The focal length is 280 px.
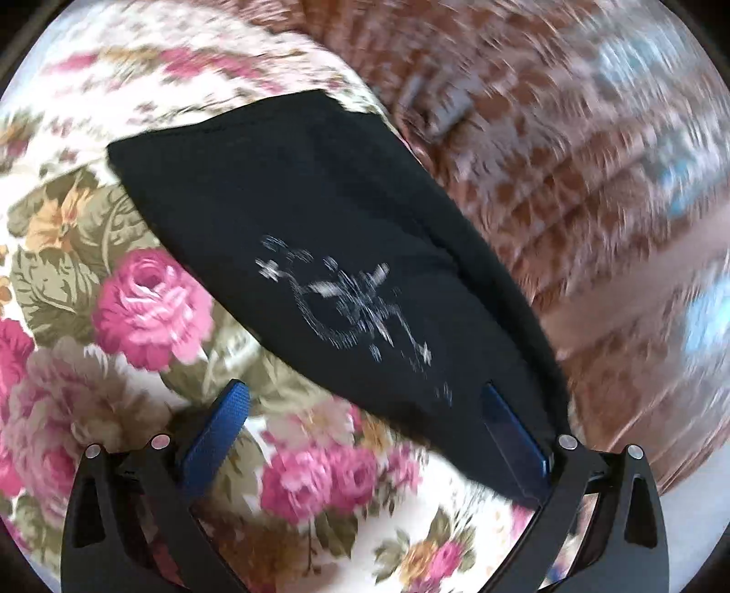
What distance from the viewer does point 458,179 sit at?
43.7cm

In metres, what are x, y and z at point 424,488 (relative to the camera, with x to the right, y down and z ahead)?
(0.036, 0.111, 0.142)

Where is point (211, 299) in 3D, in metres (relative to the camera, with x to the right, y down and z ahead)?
(-0.070, -0.003, 0.115)

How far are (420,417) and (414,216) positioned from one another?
17.8 cm

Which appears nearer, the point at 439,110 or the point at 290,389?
the point at 290,389

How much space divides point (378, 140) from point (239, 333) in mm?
244

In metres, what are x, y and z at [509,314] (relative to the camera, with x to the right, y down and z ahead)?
(0.166, 0.011, 0.294)

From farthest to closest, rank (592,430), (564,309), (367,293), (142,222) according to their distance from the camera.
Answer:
(592,430) → (564,309) → (367,293) → (142,222)

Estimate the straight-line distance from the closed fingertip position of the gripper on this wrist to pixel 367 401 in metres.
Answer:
0.023

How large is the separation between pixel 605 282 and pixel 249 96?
0.635 m

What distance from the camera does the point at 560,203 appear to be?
37.5 centimetres

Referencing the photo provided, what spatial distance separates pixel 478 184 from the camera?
1.410ft

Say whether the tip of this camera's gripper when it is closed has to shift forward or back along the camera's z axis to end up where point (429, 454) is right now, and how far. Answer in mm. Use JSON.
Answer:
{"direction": "forward", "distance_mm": 27}

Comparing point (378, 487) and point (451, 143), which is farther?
point (451, 143)

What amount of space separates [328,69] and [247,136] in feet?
1.001

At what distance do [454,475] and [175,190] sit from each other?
9.67 inches

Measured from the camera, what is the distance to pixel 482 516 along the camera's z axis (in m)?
0.164

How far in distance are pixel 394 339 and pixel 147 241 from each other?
0.153 metres

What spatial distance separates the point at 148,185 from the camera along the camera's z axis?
10.2 cm

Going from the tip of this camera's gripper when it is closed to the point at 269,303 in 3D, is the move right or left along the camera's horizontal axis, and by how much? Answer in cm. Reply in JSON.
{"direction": "left", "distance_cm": 4.6}

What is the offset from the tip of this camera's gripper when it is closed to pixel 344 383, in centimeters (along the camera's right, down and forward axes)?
(-1.1, 0.6, 1.1)

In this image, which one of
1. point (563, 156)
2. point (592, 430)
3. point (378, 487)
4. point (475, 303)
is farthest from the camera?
point (592, 430)

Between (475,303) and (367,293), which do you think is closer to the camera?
(367,293)

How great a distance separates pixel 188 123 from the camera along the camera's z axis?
0.477ft

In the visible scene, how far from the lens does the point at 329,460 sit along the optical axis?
4.62 inches

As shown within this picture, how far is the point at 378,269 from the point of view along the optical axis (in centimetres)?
19.6

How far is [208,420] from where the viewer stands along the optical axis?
76 mm
